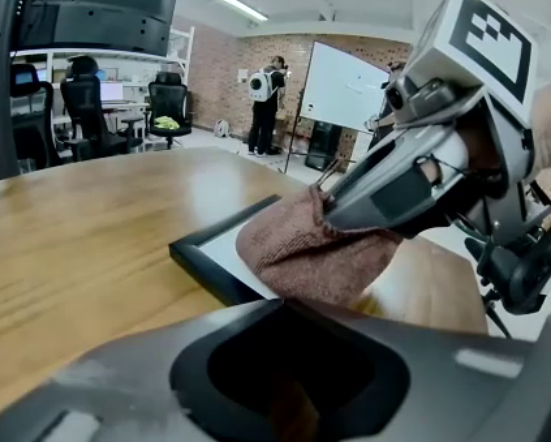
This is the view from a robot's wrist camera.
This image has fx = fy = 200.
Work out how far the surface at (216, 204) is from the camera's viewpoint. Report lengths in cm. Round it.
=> 23
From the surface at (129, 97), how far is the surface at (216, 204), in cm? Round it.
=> 343
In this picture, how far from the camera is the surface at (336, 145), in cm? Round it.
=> 320
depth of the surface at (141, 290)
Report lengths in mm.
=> 116
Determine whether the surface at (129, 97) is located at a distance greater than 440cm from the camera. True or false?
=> false
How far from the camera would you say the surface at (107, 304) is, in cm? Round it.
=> 10
